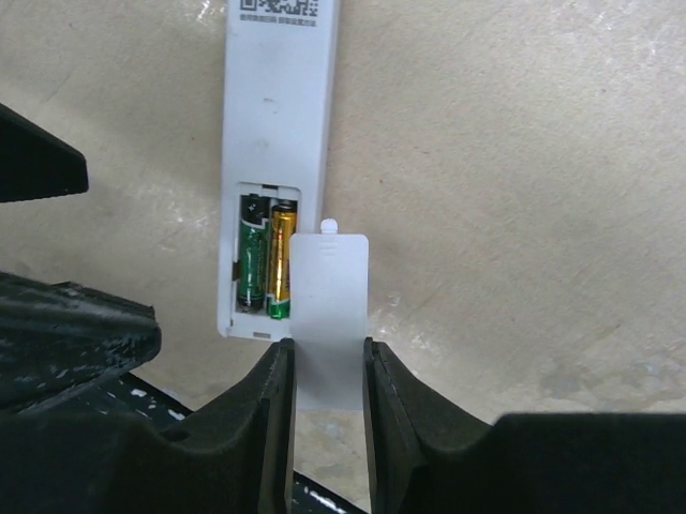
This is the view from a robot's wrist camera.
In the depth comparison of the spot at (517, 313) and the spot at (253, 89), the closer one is the spot at (253, 89).
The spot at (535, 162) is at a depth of 17.5 centimetres.
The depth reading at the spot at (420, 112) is 17.4 centimetres.
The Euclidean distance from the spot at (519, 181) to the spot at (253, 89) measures 10.3 centimetres.
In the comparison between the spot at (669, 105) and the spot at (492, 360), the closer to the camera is the spot at (669, 105).
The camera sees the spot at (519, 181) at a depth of 17.7 centimetres.
